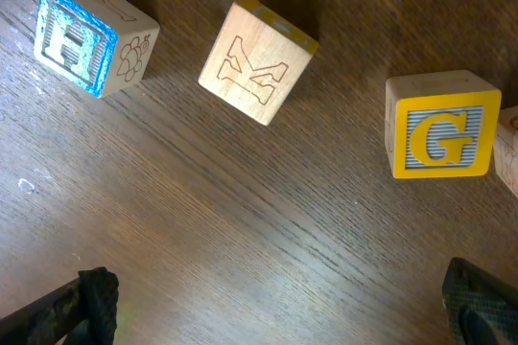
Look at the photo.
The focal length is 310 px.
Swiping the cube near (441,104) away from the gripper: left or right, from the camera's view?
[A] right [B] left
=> [A] right
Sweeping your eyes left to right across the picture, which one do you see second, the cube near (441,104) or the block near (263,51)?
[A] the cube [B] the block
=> [A] the cube
